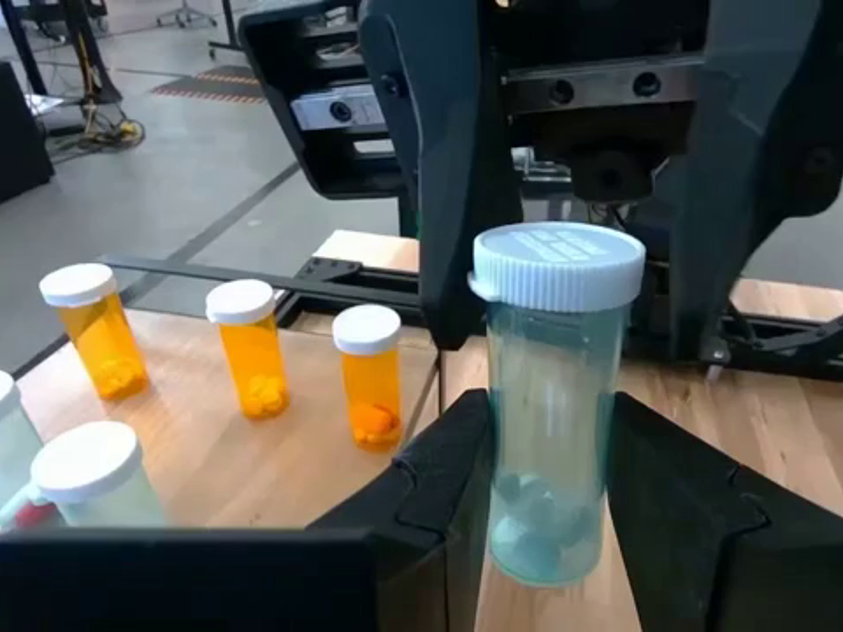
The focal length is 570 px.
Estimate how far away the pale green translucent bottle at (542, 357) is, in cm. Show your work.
Physical span ≈ 6.4 cm
Edge pixels: (510, 574), (563, 224)
Apparent span = √((563 − 510)² + (574 − 224)²) = 354 px
Distance from the camera = focal length × physical span / apparent span = 570 × 6.4 / 354 = 10.3 cm
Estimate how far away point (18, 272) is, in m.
2.185
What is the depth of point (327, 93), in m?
0.153
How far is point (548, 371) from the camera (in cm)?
9.0
